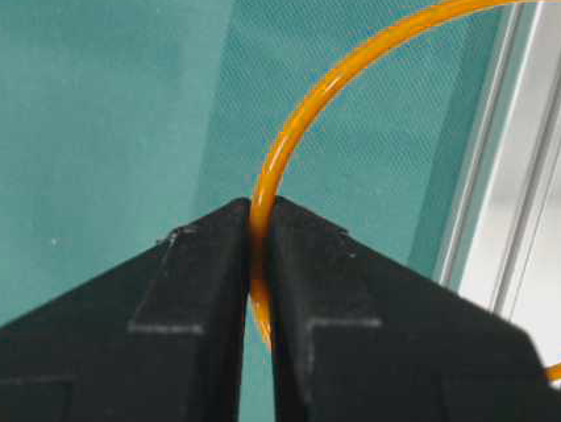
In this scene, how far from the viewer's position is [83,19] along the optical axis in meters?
0.27

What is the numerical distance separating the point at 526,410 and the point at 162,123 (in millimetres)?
216

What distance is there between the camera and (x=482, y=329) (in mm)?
87

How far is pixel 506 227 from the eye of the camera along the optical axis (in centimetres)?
26.8

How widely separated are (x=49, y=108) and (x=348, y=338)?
0.21 m

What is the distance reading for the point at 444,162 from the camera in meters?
0.29

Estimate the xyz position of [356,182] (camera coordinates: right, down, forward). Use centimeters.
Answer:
(2.5, -1.0, 28.8)

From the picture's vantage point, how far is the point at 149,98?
27.4cm

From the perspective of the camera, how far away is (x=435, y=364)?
8.0cm

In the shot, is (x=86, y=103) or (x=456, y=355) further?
(x=86, y=103)

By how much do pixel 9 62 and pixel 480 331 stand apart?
218 millimetres

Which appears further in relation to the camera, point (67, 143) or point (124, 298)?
point (67, 143)

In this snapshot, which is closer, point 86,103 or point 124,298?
point 124,298

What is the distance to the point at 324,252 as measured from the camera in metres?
0.11

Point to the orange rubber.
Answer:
(368,50)

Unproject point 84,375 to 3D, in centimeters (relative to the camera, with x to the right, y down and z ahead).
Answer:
(-1.7, 1.5, 7.6)

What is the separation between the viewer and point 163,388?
0.243ft

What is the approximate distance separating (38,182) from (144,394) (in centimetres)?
21.9
